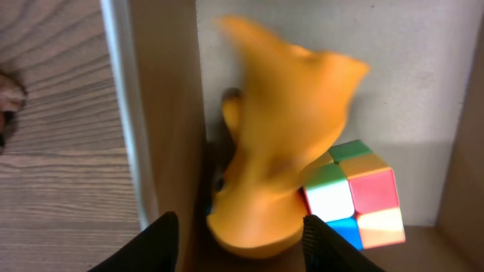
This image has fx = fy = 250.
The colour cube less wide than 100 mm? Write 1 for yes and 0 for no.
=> 1
